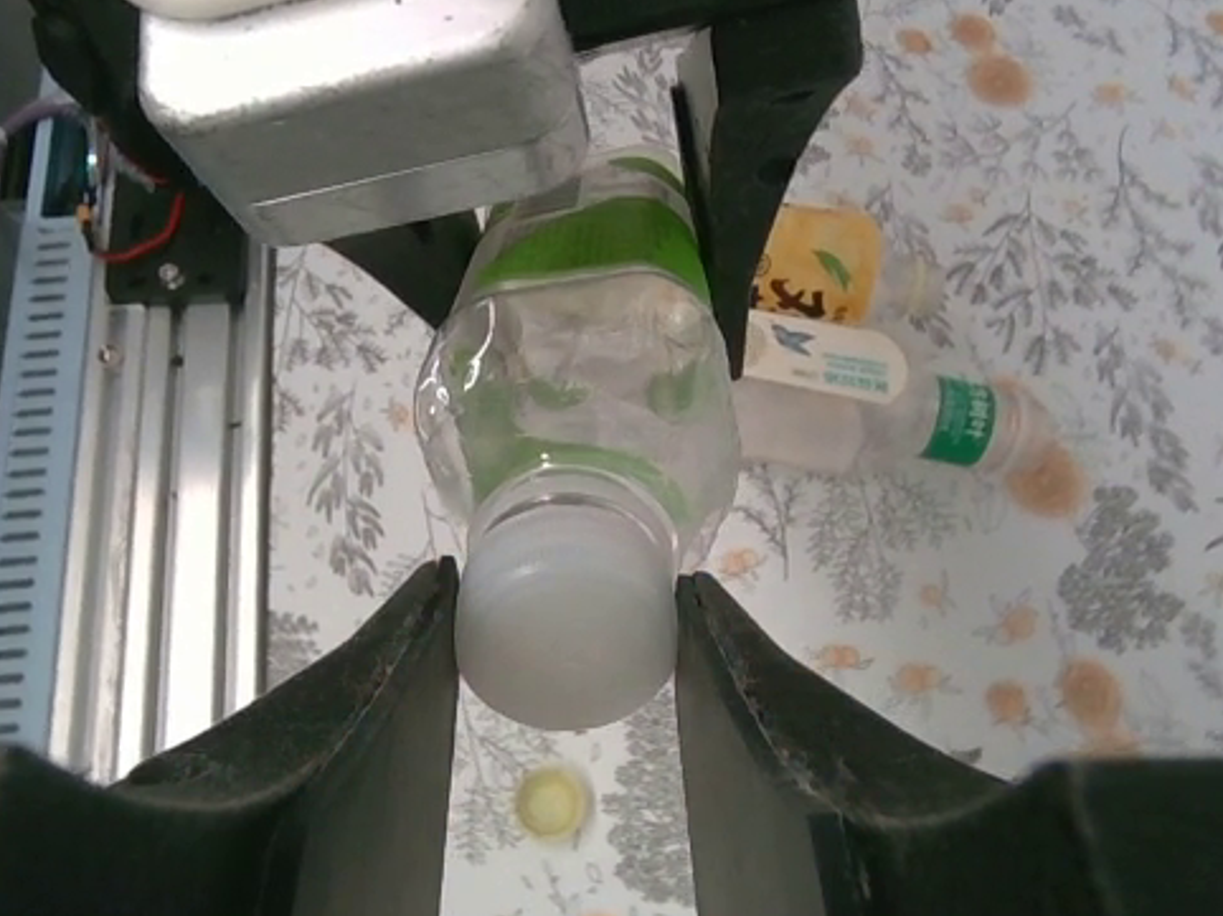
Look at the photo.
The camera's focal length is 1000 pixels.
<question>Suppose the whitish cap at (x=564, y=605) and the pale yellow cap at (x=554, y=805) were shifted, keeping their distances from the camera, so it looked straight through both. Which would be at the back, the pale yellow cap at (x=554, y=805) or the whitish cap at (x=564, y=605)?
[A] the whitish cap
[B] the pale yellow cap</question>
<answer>[B] the pale yellow cap</answer>
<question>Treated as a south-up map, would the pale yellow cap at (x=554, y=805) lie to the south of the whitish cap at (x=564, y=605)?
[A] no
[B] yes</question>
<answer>[A] no</answer>
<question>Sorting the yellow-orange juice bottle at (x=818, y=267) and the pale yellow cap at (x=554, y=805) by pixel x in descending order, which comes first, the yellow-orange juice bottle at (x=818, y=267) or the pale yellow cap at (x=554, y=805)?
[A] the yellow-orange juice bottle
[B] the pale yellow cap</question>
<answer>[A] the yellow-orange juice bottle</answer>
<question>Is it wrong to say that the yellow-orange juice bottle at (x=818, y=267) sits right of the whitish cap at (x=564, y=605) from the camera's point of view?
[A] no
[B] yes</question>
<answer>[A] no</answer>
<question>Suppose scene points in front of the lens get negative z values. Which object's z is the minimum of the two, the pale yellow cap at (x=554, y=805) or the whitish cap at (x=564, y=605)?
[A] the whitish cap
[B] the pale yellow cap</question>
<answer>[B] the pale yellow cap</answer>
